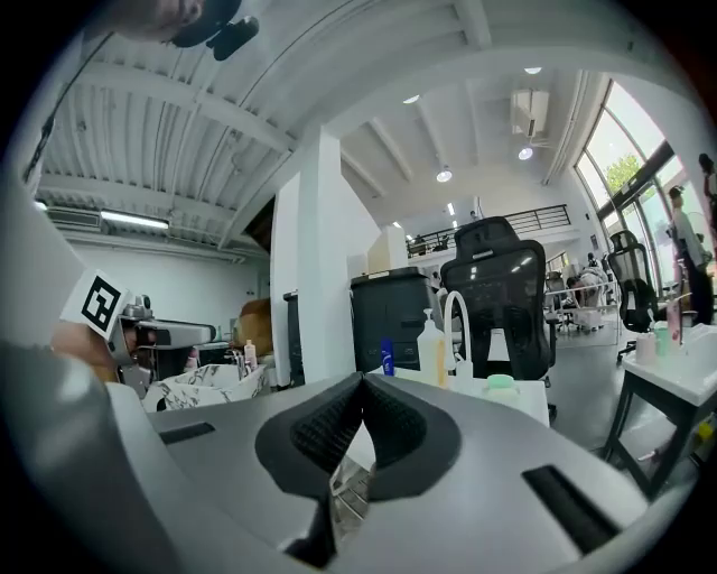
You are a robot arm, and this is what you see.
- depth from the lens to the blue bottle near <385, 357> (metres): 0.751
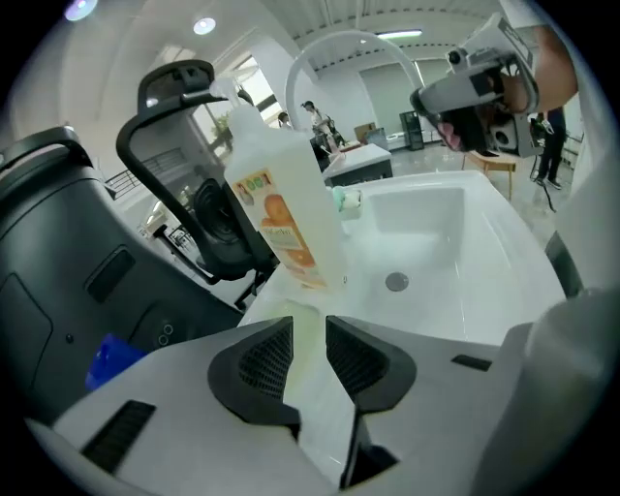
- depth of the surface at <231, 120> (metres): 0.113
